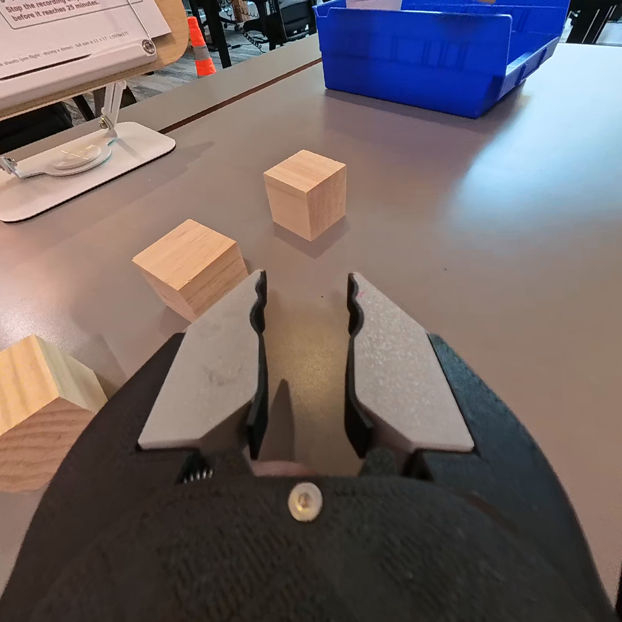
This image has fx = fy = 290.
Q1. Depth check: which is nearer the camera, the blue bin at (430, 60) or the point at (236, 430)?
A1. the point at (236, 430)

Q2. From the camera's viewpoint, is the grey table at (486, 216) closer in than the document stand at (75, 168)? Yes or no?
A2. yes

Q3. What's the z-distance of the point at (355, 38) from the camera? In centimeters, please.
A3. approx. 39.8 centimeters

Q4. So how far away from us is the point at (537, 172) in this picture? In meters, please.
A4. approx. 0.297 meters

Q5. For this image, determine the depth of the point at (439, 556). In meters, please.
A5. approx. 0.046 meters

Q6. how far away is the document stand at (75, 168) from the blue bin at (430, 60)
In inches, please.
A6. approx. 18.8 inches

